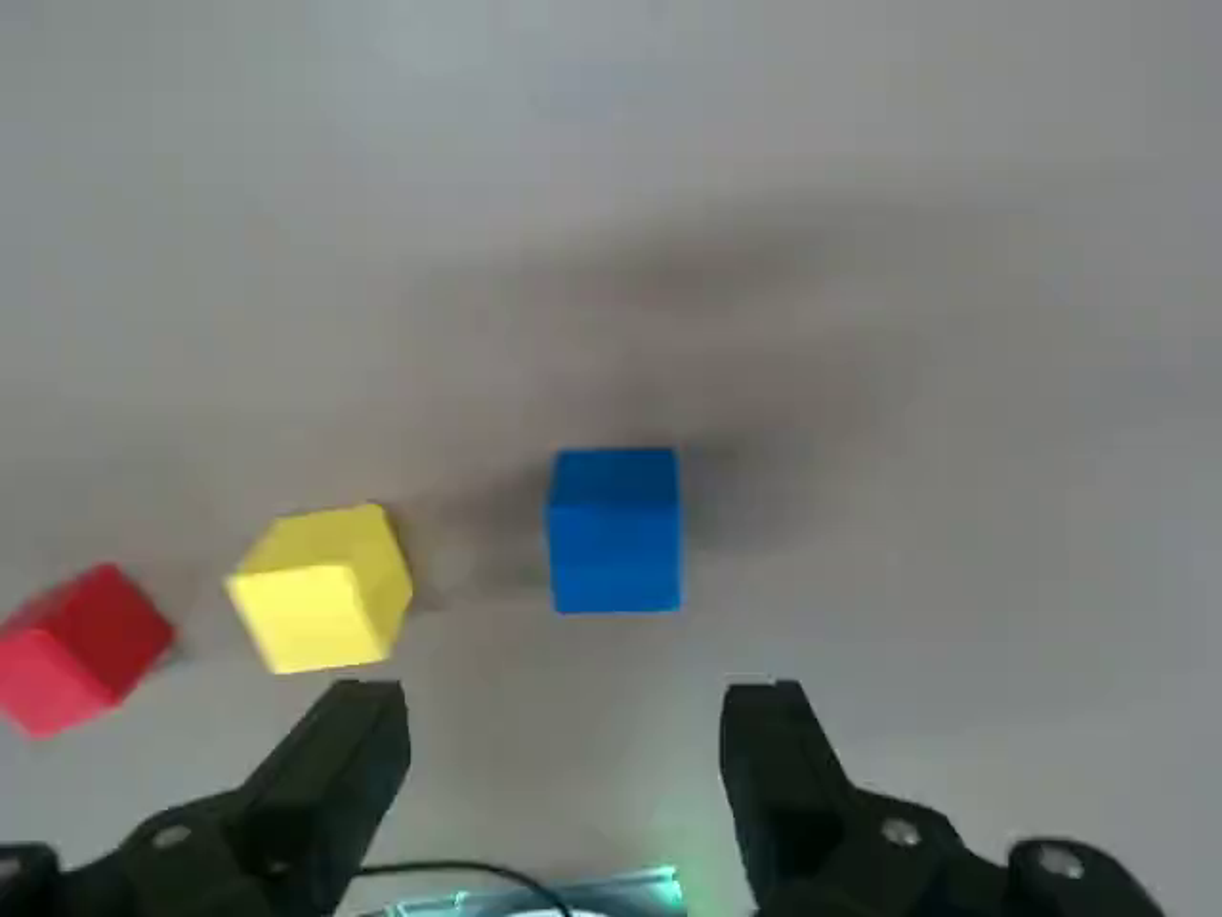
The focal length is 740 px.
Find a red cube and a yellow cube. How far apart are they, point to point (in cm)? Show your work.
Red cube: pixel (83, 640), depth ~ 31.0 cm
Yellow cube: pixel (319, 593), depth ~ 28.6 cm
Gap across the image ~ 11.4 cm
Depth gap = 31.0 - 28.6 = 2.4 cm
Straight-line distance = sqrt(gap across the image**2 + depth gap**2) = sqrt(11.4**2 + 2.4**2) = 11.6 cm
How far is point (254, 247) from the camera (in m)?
0.28
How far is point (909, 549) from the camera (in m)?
0.33
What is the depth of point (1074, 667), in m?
0.36
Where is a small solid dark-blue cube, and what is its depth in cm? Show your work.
Pixel: (613, 501)
Edge pixels: (613, 449), (613, 612)
Apparent span = 612 - 449 = 163 px
Actual span ~ 6.6 cm
Depth = focal length * actual span / apparent span = 740 * 6.6 / 163 = 30.0 cm
